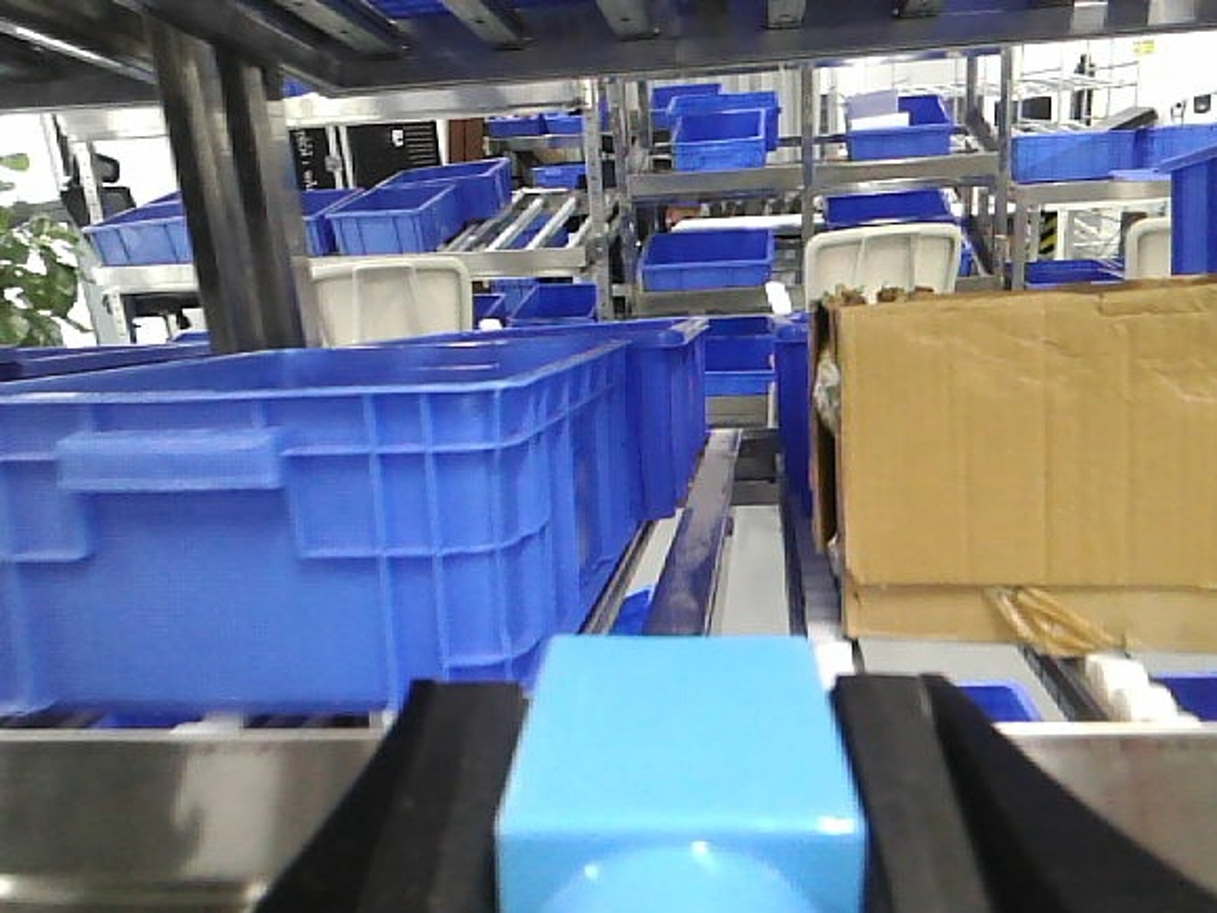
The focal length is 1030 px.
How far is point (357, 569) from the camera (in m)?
0.488
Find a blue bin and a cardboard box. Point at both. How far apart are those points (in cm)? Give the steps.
Blue bin: at (313, 506), depth ~ 48.0 cm
Cardboard box: at (1081, 452), depth ~ 52.8 cm
Offset in the image plane ~ 37.4 cm
Depth offset = 52.8 - 48.0 = 4.8 cm
Total distance = sqrt(offset in the image plane**2 + depth offset**2) = sqrt(37.4**2 + 4.8**2) = 37.7 cm
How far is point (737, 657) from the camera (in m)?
0.112
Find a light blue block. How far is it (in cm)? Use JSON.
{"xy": [685, 840], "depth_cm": 8.5}
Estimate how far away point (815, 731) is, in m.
0.098
